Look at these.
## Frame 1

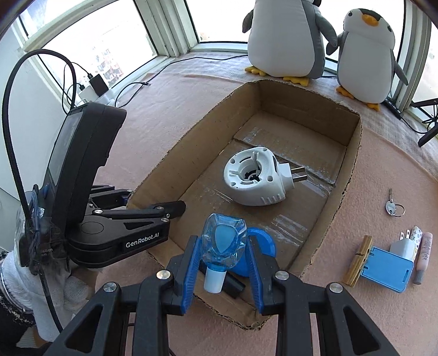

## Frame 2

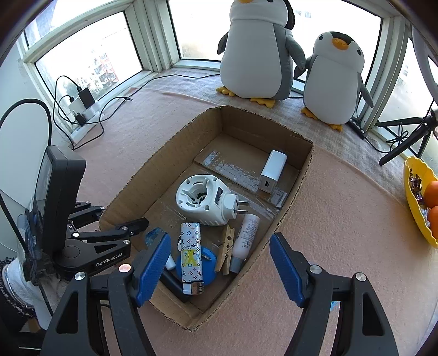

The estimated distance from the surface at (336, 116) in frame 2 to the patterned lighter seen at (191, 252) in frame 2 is 365 mm.
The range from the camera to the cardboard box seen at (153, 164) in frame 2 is 214 mm.
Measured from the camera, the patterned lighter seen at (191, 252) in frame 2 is 172 mm away.
